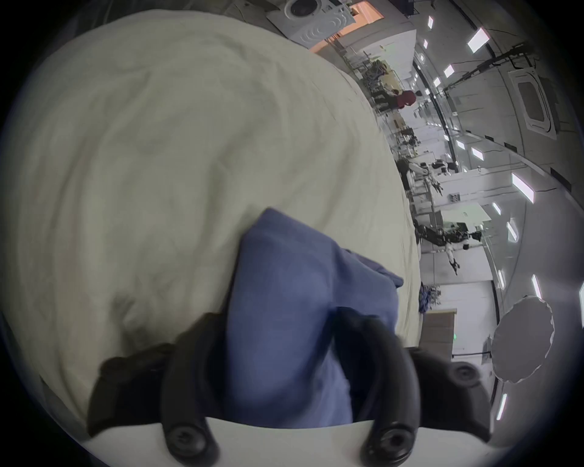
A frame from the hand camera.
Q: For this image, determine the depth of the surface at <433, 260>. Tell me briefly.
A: The depth is 284.0 centimeters.
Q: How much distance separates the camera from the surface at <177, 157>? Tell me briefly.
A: About 7.9 centimeters from the camera.
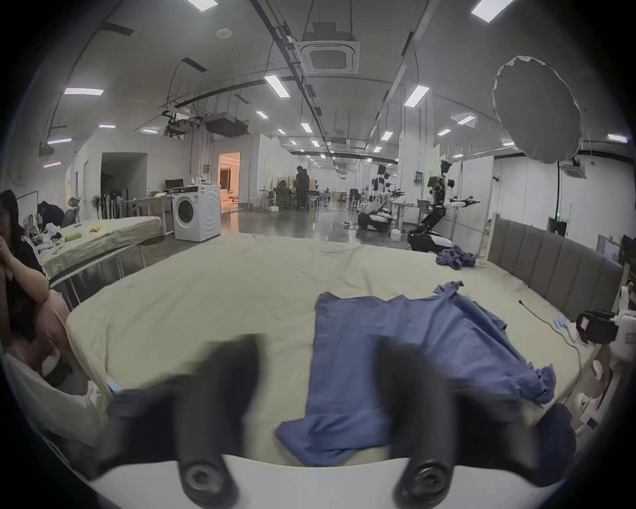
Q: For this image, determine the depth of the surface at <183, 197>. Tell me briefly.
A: The depth is 223.2 centimeters.
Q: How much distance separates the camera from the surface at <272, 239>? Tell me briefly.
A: About 113.4 centimeters from the camera.
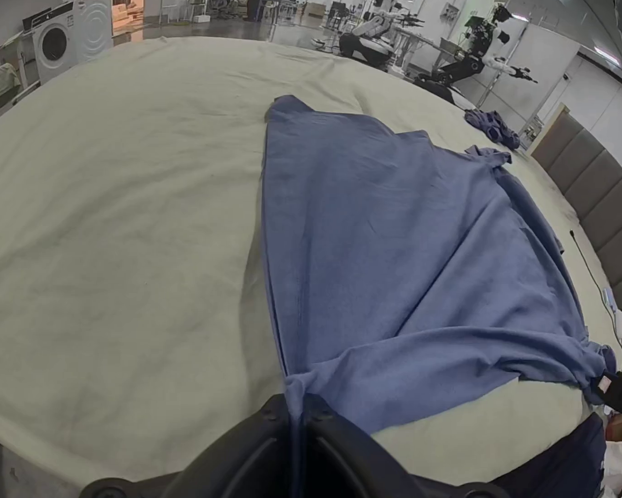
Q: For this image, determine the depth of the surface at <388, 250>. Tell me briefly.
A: The depth is 22.1 centimeters.
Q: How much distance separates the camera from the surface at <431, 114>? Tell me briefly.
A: About 60.7 centimeters from the camera.
